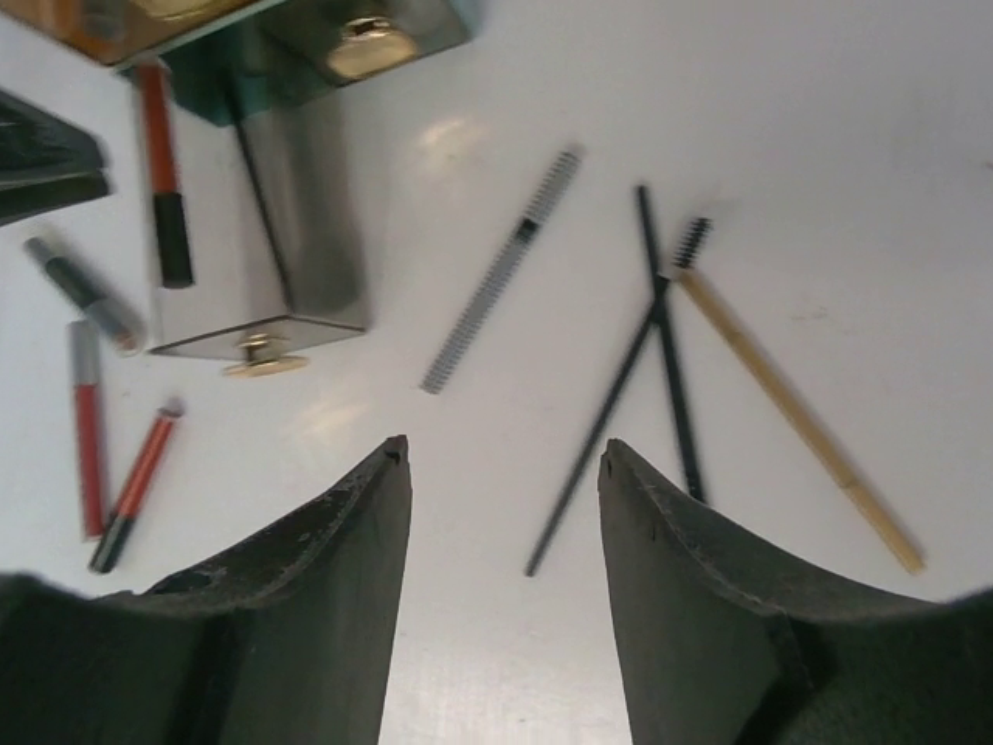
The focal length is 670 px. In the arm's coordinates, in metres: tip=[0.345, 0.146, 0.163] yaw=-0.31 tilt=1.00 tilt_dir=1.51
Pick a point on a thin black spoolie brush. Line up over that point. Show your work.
Thin black spoolie brush: pixel (700, 225)
Spot straight below the gripper: (630, 430)
Gap right in the image ≈ 0.032 m
Gap up in the image ≈ 0.086 m
Image right, in the arm's axes = (cos(yaw), sin(yaw)) = (cos(-0.31), sin(-0.31)) = (0.952, -0.305)
Image up, in the arm's axes = (-sin(yaw), cos(yaw)) = (0.305, 0.952)
Move = gap right * image right + gap up * image up = 0.032 * (0.952, -0.305) + 0.086 * (0.305, 0.952) = (0.057, 0.072) m
Target = tip + move = (0.345, 0.146) + (0.057, 0.072) = (0.402, 0.218) m
Length of the move = sqrt(0.057^2 + 0.072^2) = 0.092 m
Lined up already (within 0.02 m)? 0.092 >= 0.02, so no
